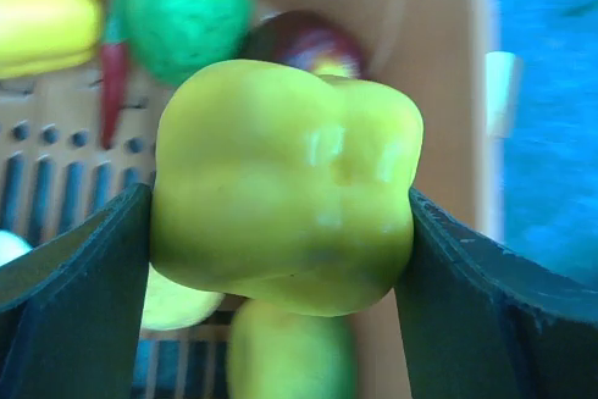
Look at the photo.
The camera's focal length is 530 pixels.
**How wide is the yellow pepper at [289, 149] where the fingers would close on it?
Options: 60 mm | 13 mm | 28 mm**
60 mm

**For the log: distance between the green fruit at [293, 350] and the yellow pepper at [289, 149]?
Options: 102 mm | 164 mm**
164 mm

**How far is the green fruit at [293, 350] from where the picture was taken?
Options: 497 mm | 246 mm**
246 mm

